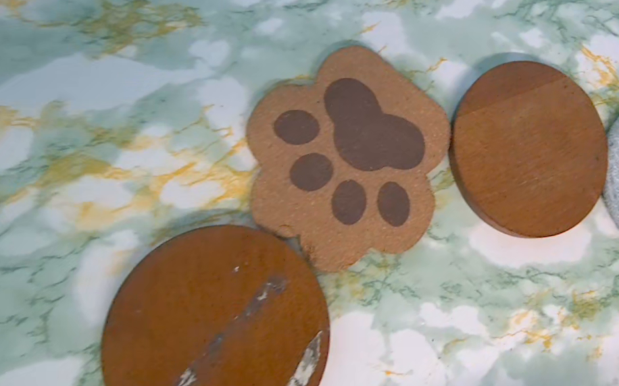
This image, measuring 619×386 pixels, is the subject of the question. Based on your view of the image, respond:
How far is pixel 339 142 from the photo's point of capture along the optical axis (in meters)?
0.273

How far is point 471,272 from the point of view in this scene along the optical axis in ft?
0.885

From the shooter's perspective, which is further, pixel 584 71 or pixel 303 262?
pixel 584 71

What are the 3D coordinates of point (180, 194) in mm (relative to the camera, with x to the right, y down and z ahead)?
(-67, 0, 269)

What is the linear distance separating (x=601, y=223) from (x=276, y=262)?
21.5cm

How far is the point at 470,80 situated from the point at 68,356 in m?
0.273

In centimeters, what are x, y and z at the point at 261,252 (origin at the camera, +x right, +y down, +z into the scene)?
(-2.3, 3.0, 25.8)

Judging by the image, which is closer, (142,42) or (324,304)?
(324,304)

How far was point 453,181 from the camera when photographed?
276 mm

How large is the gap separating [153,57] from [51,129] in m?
0.062

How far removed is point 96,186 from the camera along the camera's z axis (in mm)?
268

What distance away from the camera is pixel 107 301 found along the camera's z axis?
0.867 feet

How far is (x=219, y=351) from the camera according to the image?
24.9 centimetres

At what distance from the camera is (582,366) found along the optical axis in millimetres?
262

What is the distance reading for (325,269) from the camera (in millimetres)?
264

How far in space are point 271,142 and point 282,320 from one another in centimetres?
9.4

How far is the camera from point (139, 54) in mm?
281

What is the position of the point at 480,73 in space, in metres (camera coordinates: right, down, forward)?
(0.116, -0.075, 0.289)

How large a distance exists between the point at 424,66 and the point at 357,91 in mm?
50

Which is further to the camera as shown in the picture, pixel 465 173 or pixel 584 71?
pixel 584 71

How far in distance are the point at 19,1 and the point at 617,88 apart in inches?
14.70
